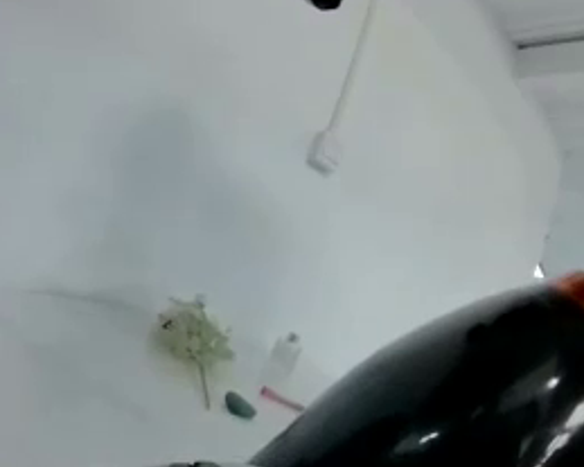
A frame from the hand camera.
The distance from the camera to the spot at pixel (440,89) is one hundred thirty-one centimetres.
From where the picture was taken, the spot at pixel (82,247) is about sixty-six centimetres away.
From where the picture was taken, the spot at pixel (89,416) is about twenty-seven centimetres away.
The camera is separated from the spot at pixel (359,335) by one hundred eighteen centimetres.
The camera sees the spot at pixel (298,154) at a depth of ninety-seven centimetres.
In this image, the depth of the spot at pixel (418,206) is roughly one hundred twenty-eight centimetres.
